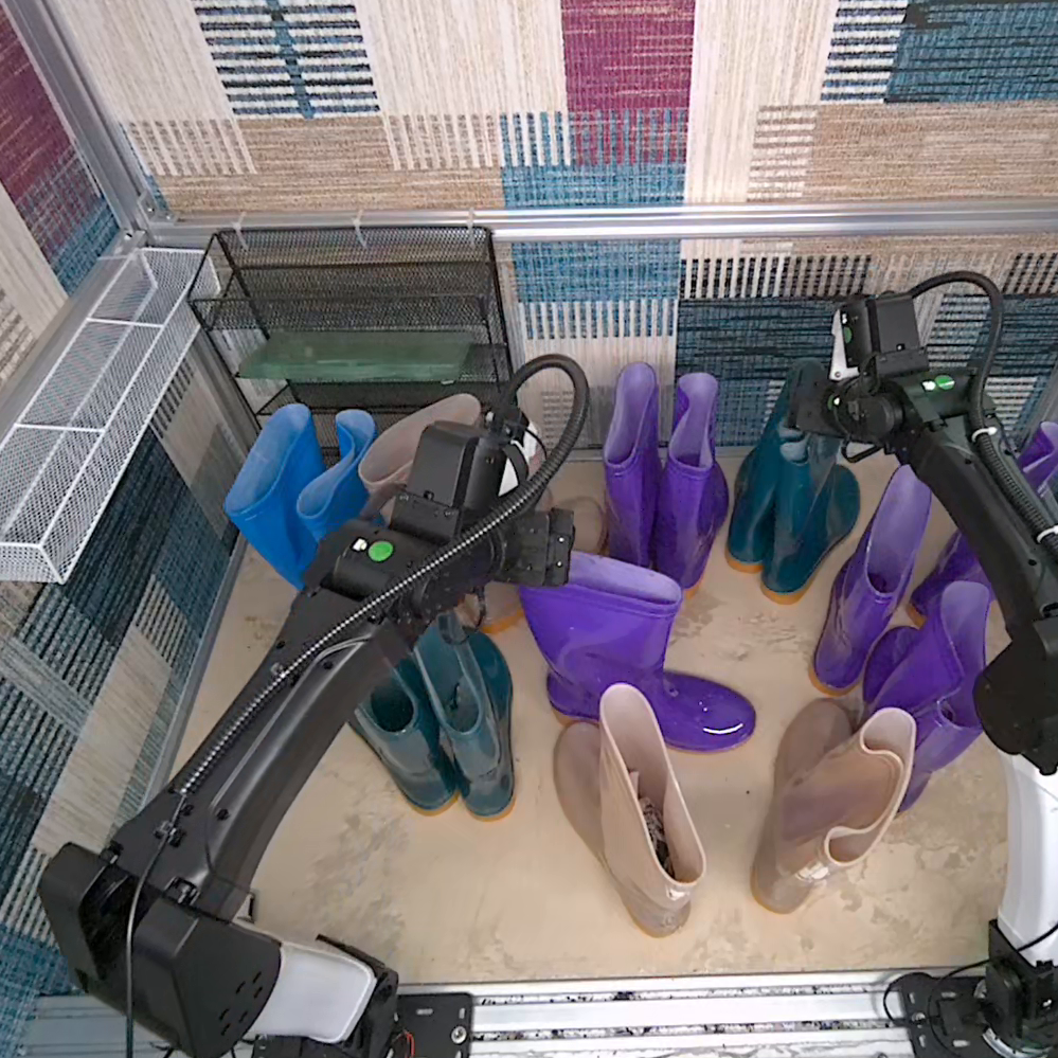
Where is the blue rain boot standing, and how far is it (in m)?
(278, 469), 0.844 m
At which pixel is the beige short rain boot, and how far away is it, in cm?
(616, 767), 63.9 cm
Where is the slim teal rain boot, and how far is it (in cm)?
(405, 731), 66.3 cm
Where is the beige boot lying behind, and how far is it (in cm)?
(861, 771), 65.3 cm
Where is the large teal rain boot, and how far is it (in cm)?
(477, 725), 66.3 cm
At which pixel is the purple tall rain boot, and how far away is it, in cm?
(632, 468), 86.4 cm
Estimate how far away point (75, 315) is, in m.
0.827
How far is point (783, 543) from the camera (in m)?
0.968
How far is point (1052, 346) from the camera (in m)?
1.140
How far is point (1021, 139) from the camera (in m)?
0.904
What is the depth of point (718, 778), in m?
0.915
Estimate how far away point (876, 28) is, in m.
0.810
